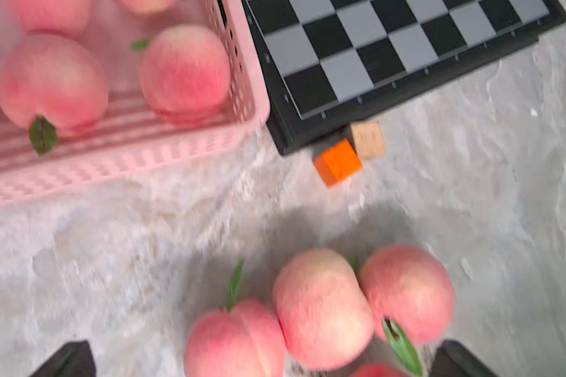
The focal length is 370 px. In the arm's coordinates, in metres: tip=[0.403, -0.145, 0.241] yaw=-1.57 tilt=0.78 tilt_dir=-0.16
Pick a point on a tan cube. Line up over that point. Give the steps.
Tan cube: at (365, 132)
Going straight down, the gripper lands at: (215, 298)
Gap right in the image ≈ 0.136 m
Gap up in the image ≈ 0.138 m
Image right, in the arm's axes = (cos(yaw), sin(yaw)) = (cos(-1.57), sin(-1.57)) = (0.001, -1.000)
Image up, in the arm's axes = (-sin(yaw), cos(yaw)) = (1.000, 0.001)
Move = gap right * image right + gap up * image up = 0.136 * (0.001, -1.000) + 0.138 * (1.000, 0.001) = (0.138, -0.136) m
Target = tip + move = (0.403, -0.145) + (0.138, -0.136) = (0.541, -0.281) m
Distance to move = sqrt(0.138^2 + (-0.136)^2) = 0.194 m
Lined up before the move (within 0.02 m)? 0.194 >= 0.02, so no
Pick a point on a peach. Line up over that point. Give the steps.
Peach: at (318, 299)
Going straight down, the gripper lands at: (215, 298)
Gap right in the image ≈ 0.071 m
Gap up in the image ≈ 0.003 m
Image right, in the arm's axes = (cos(yaw), sin(yaw)) = (cos(-1.57), sin(-1.57)) = (0.001, -1.000)
Image up, in the arm's axes = (-sin(yaw), cos(yaw)) = (1.000, 0.001)
Move = gap right * image right + gap up * image up = 0.071 * (0.001, -1.000) + 0.003 * (1.000, 0.001) = (0.003, -0.071) m
Target = tip + move = (0.403, -0.145) + (0.003, -0.071) = (0.406, -0.216) m
Distance to move = sqrt(0.003^2 + (-0.071)^2) = 0.071 m
Lined up before the move (within 0.02 m)? 0.071 >= 0.02, so no
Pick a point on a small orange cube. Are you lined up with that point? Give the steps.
Small orange cube: at (336, 164)
Going straight down, the gripper lands at: (215, 298)
Gap right in the image ≈ 0.106 m
Gap up in the image ≈ 0.109 m
Image right, in the arm's axes = (cos(yaw), sin(yaw)) = (cos(-1.57), sin(-1.57)) = (0.001, -1.000)
Image up, in the arm's axes = (-sin(yaw), cos(yaw)) = (1.000, 0.001)
Move = gap right * image right + gap up * image up = 0.106 * (0.001, -1.000) + 0.109 * (1.000, 0.001) = (0.109, -0.106) m
Target = tip + move = (0.403, -0.145) + (0.109, -0.106) = (0.512, -0.251) m
Distance to move = sqrt(0.109^2 + (-0.106)^2) = 0.152 m
Lined up (within 0.02 m)? 0.152 >= 0.02, so no
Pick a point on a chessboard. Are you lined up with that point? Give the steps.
Chessboard: at (384, 6)
Going straight down, the gripper lands at: (215, 298)
Gap right in the image ≈ 0.161 m
Gap up in the image ≈ 0.263 m
Image right, in the arm's axes = (cos(yaw), sin(yaw)) = (cos(-1.57), sin(-1.57)) = (0.001, -1.000)
Image up, in the arm's axes = (-sin(yaw), cos(yaw)) = (1.000, 0.001)
Move = gap right * image right + gap up * image up = 0.161 * (0.001, -1.000) + 0.263 * (1.000, 0.001) = (0.263, -0.161) m
Target = tip + move = (0.403, -0.145) + (0.263, -0.161) = (0.666, -0.306) m
Distance to move = sqrt(0.263^2 + (-0.161)^2) = 0.308 m
Lined up (within 0.02 m)? 0.308 >= 0.02, so no
